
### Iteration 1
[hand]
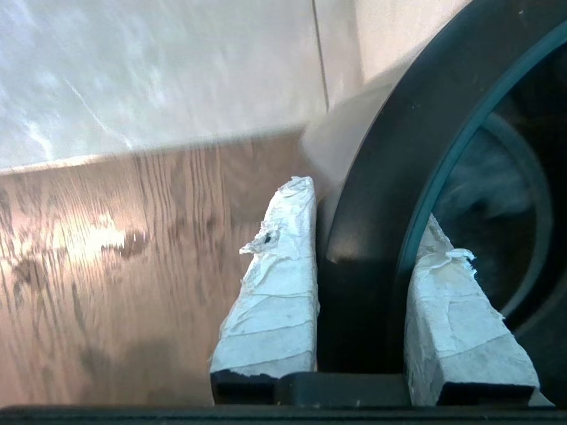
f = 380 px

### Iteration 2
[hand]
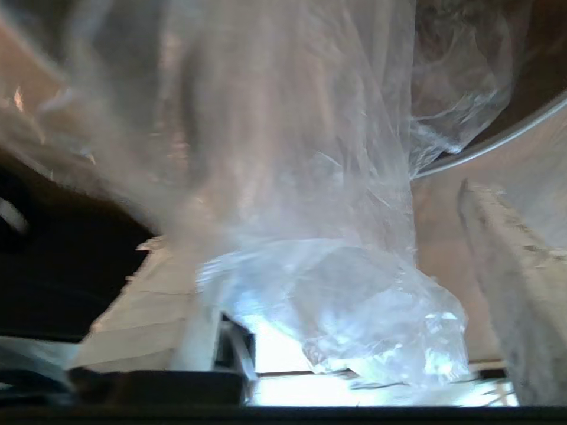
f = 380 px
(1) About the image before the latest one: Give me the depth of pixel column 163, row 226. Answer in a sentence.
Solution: Pixel column 163, row 226 sits about 24.1 in away.
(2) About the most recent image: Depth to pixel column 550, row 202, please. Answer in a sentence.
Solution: The camera is 23.3 in from pixel column 550, row 202.
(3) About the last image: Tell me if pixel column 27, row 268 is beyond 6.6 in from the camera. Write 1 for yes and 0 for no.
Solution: 1
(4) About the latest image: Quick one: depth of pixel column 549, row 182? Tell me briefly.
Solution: Looks like 22.3 in.
